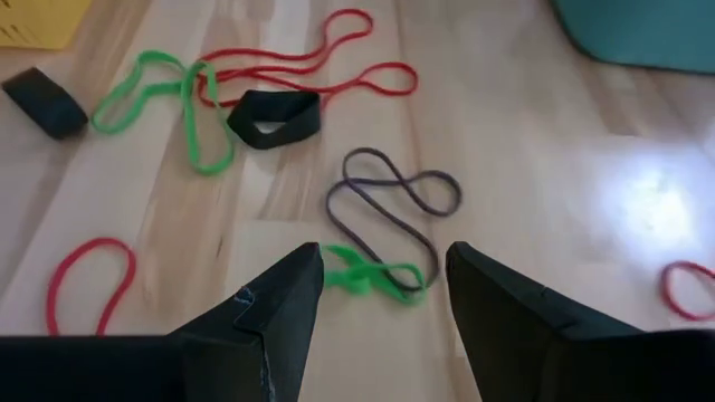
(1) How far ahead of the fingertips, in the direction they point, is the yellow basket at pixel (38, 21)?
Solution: 130 mm ahead.
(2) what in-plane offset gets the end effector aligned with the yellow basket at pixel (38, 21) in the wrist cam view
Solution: Jog 190 mm left and 77 mm up.
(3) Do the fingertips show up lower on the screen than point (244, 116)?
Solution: Yes.
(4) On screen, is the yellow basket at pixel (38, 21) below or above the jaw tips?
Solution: The yellow basket at pixel (38, 21) appears above the jaw tips in the photo.
